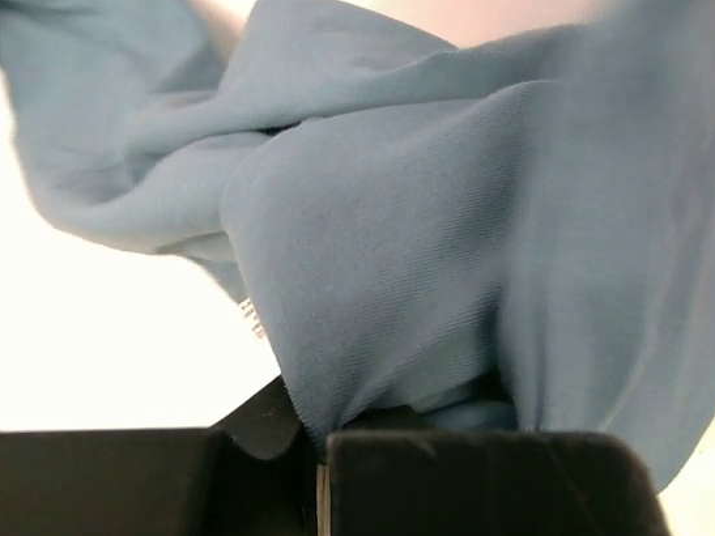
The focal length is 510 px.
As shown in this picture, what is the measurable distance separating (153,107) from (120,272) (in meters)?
0.12

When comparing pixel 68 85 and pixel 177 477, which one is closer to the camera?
pixel 177 477

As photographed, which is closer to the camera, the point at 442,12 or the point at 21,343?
the point at 442,12

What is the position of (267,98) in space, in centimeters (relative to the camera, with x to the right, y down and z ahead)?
(-3.8, -7.2, 22.0)

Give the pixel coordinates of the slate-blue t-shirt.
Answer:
(433, 256)

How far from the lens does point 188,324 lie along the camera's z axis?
349mm

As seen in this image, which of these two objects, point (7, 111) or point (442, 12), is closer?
point (442, 12)

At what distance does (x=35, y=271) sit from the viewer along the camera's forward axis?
1.187 ft

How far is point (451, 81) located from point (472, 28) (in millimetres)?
134

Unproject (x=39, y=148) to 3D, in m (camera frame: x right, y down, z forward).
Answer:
(-0.202, -0.076, 0.325)

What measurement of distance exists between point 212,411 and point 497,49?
0.961 ft

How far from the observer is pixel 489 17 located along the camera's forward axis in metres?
0.29

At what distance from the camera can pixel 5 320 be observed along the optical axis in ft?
1.22

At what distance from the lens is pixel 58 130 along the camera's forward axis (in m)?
0.32

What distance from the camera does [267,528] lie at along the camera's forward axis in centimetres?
5.4

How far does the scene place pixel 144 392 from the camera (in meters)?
0.36

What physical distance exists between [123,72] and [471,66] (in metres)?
0.23

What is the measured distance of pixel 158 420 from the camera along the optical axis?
1.196ft
